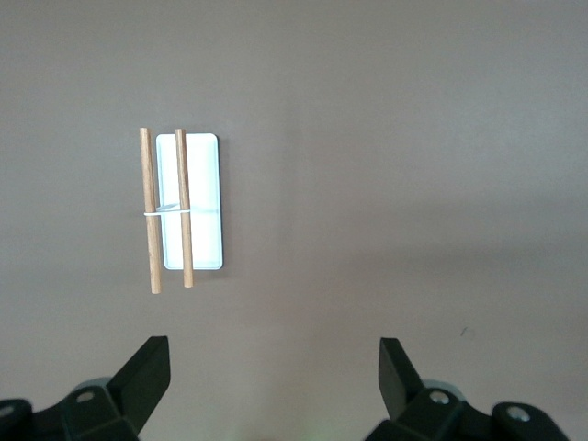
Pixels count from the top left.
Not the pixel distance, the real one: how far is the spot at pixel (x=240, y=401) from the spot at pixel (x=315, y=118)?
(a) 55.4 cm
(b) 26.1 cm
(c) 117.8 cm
(a) 55.4 cm
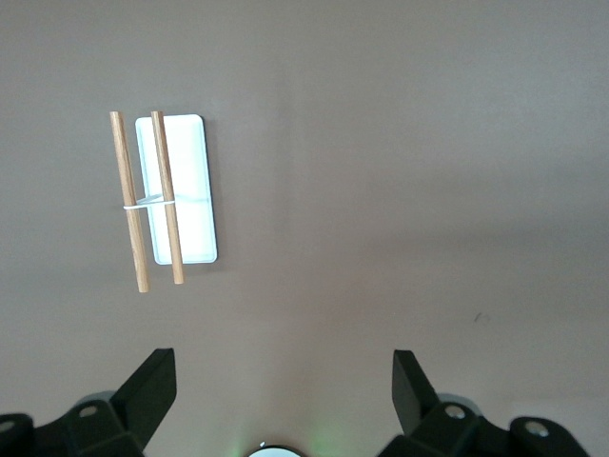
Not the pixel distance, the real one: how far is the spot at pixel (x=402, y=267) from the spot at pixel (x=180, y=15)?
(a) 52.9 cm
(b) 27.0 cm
(a) 52.9 cm
